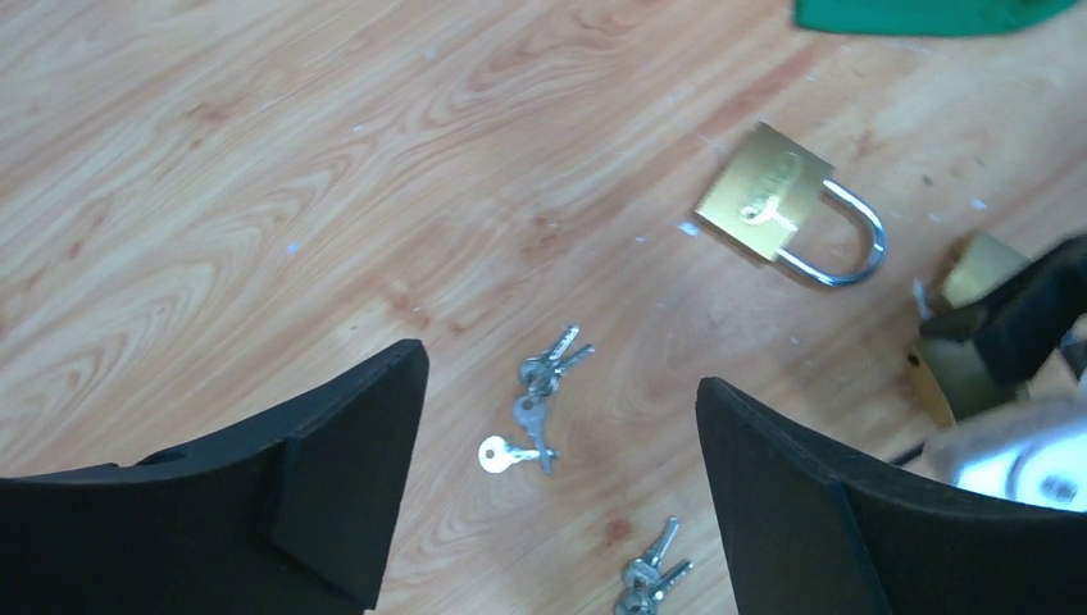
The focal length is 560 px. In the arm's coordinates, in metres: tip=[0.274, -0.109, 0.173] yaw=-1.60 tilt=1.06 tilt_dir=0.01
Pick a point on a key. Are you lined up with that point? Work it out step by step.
Key: at (530, 409)
Going straight down, the gripper lands at: (572, 401)
Offset right in the image ≈ -0.023 m
Offset up in the image ≈ -0.006 m
Image right, in the arm's axes = (cos(yaw), sin(yaw)) = (cos(-1.60), sin(-1.60)) = (-0.029, -1.000)
Image up, in the arm's axes = (-sin(yaw), cos(yaw)) = (1.000, -0.029)
Move = offset right · image right + offset up · image up = -0.023 · (-0.029, -1.000) + (-0.006) · (1.000, -0.029) = (-0.005, 0.023) m
Target = tip + move = (0.274, -0.109) + (-0.005, 0.023) = (0.269, -0.086) m
Distance to move = √((-0.005)² + 0.023²) = 0.024 m
Lined up (within 0.02 m)? 0.024 ≥ 0.02, so no
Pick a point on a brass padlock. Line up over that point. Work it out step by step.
Brass padlock: at (760, 199)
Going straight down, the gripper lands at: (572, 401)
Offset right in the image ≈ 0.103 m
Offset up in the image ≈ 0.110 m
Image right, in the arm's axes = (cos(yaw), sin(yaw)) = (cos(-1.60), sin(-1.60)) = (-0.029, -1.000)
Image up, in the arm's axes = (-sin(yaw), cos(yaw)) = (1.000, -0.029)
Move = offset right · image right + offset up · image up = 0.103 · (-0.029, -1.000) + 0.110 · (1.000, -0.029) = (0.107, -0.106) m
Target = tip + move = (0.274, -0.109) + (0.107, -0.106) = (0.381, -0.215) m
Distance to move = √(0.107² + (-0.106)²) = 0.151 m
Lined up before the move (within 0.02 m)? 0.151 ≥ 0.02, so no
